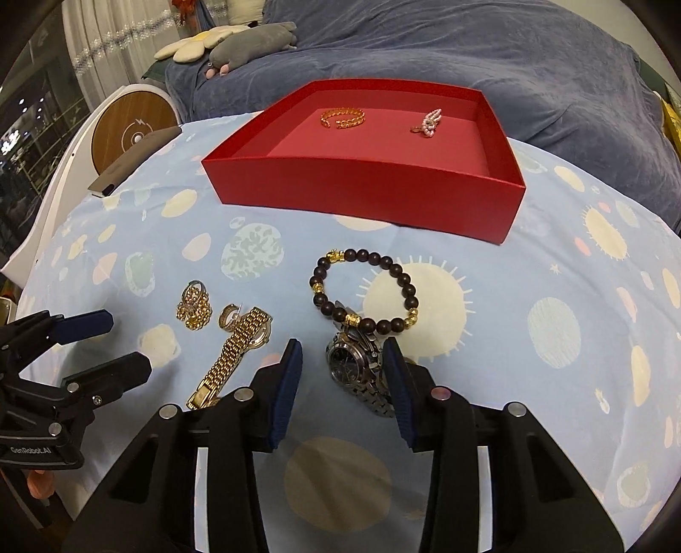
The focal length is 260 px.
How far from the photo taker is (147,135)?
1.368ft

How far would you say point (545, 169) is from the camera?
0.21 metres

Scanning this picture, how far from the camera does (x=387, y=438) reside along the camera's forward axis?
4.13 inches

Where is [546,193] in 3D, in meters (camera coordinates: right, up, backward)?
(0.199, 0.080, -0.187)

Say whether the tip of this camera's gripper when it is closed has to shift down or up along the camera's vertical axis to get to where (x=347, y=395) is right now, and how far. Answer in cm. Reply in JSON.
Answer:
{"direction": "down", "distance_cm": 2.2}

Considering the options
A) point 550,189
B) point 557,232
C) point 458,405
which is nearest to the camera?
point 458,405

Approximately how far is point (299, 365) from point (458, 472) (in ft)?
0.28

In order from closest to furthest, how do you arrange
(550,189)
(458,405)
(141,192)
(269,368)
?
(458,405) < (269,368) < (550,189) < (141,192)

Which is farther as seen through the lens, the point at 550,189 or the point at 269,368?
the point at 550,189

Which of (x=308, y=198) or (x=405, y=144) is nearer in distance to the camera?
(x=308, y=198)

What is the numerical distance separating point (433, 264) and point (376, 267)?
3.7 cm

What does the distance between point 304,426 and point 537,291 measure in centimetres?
16.2

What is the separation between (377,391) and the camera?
0.11 m

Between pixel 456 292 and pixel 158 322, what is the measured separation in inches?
7.97

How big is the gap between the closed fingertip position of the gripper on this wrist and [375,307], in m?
0.03

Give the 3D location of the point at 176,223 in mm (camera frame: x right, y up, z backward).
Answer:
(-160, 51, -216)

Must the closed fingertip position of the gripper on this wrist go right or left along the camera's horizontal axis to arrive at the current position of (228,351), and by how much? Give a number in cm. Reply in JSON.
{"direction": "left", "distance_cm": 6.5}

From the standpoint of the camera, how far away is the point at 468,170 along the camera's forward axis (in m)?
0.21

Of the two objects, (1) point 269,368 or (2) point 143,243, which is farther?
(2) point 143,243

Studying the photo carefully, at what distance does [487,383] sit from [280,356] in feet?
0.37

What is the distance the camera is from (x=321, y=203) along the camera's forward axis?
0.602ft

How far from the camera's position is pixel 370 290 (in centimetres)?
15.3

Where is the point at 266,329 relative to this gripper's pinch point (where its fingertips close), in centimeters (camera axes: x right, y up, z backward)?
(-4.4, 0.6, -1.5)

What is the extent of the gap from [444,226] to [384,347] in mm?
95

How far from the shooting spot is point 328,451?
104 millimetres

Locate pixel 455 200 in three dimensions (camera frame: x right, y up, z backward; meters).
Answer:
(0.069, 0.046, -0.144)

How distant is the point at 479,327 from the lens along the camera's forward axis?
0.13 m
